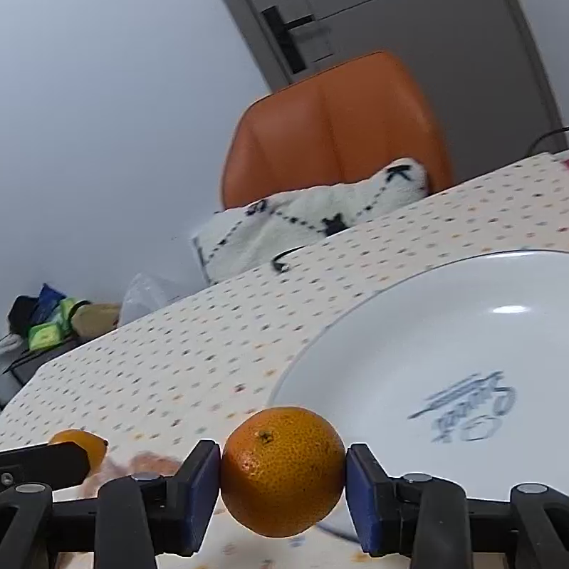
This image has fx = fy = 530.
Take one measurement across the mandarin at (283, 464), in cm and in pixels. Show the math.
Physical span ≈ 3.5 cm
Edges: (283, 407), (283, 537)
Apparent span = 537 - 407 = 130 px
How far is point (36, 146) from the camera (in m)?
1.730
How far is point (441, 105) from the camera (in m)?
1.576
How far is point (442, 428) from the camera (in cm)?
25.8
